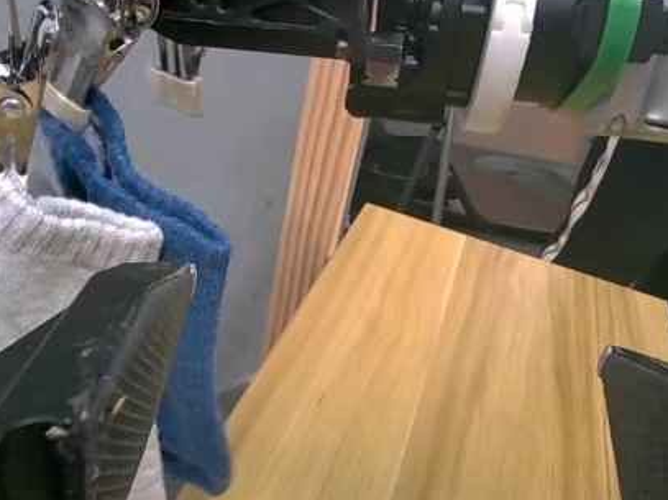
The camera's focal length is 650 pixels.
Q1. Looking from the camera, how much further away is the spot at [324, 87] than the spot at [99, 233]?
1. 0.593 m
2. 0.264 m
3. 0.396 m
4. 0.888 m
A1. 2.

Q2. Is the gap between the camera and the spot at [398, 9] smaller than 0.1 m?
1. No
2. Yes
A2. 1.

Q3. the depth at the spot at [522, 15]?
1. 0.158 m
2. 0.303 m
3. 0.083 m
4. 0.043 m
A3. 1.

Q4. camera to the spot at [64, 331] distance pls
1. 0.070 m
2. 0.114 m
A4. 1.

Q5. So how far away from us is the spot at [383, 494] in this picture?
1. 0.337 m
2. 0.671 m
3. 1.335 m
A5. 1.

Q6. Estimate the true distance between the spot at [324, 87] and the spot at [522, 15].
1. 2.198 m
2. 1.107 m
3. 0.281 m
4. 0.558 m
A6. 3.

